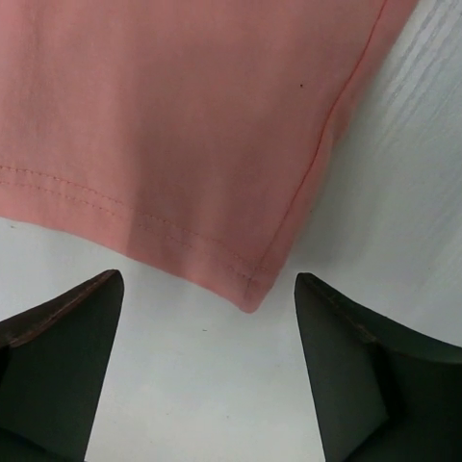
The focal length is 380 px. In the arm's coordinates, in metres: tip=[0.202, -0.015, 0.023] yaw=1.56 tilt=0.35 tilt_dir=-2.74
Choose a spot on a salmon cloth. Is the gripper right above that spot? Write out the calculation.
Salmon cloth: pixel (161, 130)
Going straight down, the gripper lands at: (214, 260)
Gap right in the picture: about -0.018 m
Gap up in the picture: about 0.056 m
Picture right, in the arm's axes = (cos(yaw), sin(yaw)) = (cos(1.56), sin(1.56)) = (0.011, 1.000)
Picture up, in the arm's axes = (-sin(yaw), cos(yaw)) = (-1.000, 0.011)
Move = gap right * picture right + gap up * picture up = -0.018 * (0.011, 1.000) + 0.056 * (-1.000, 0.011) = (-0.056, -0.017) m
New position = tip + move = (0.202, -0.015) + (-0.056, -0.017) = (0.146, -0.032) m
Distance to move = sqrt((-0.056)^2 + (-0.017)^2) = 0.059 m
Lined up (within 0.02 m)? 0.059 >= 0.02, so no
